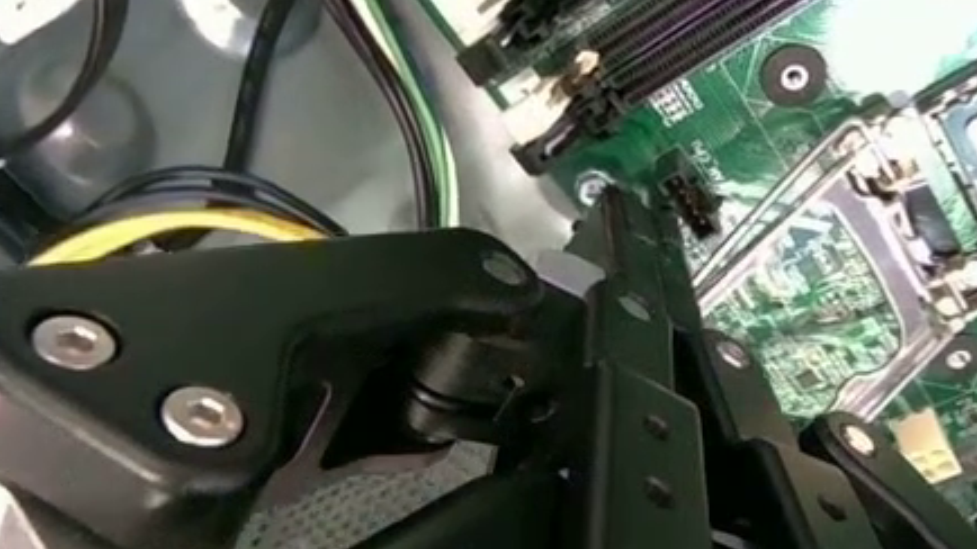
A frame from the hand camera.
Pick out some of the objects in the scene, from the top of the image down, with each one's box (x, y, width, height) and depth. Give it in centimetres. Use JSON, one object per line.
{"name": "black cable", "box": [86, 164, 261, 72], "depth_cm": 14.5}
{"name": "black cable", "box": [70, 189, 270, 63], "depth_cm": 13.8}

